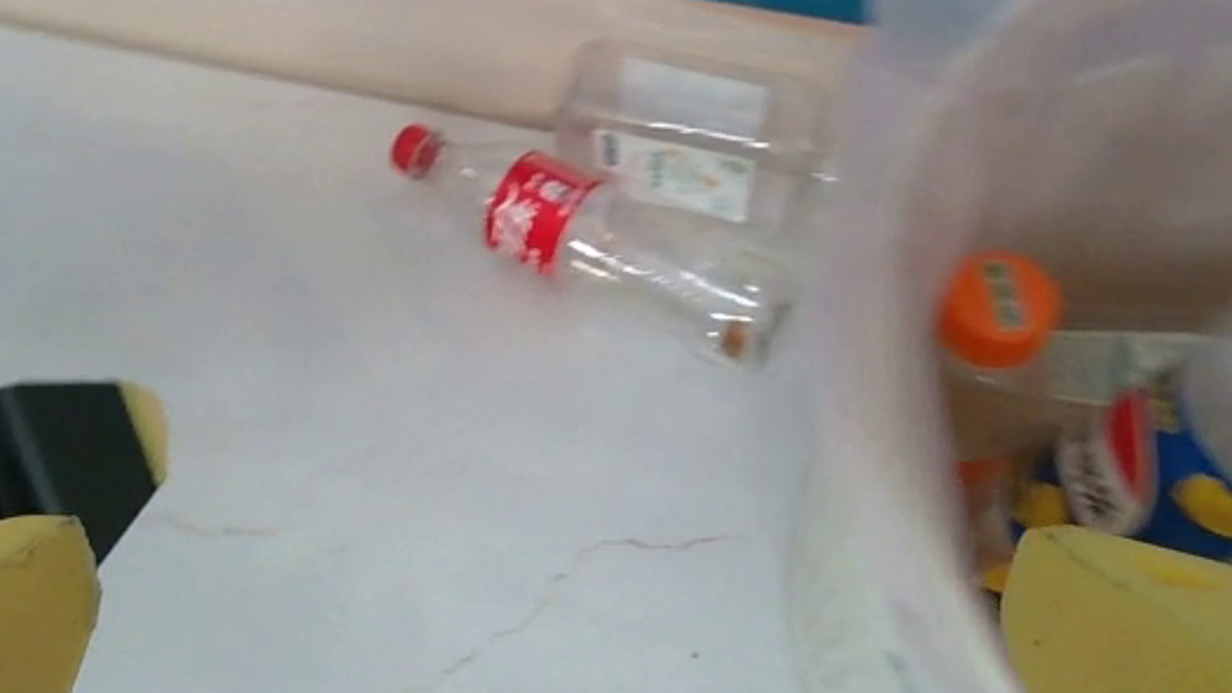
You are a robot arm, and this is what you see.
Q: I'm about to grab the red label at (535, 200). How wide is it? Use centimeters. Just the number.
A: 4.1
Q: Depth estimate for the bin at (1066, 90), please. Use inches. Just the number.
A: 11.2
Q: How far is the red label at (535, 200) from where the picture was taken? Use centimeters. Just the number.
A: 48.7
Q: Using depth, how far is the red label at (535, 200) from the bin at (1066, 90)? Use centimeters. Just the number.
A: 26.3
